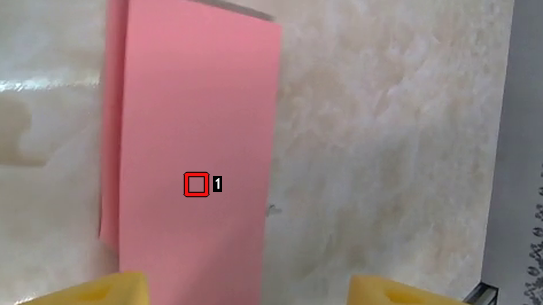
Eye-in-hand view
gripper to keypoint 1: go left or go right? left
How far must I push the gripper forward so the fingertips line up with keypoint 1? 11.6 centimeters
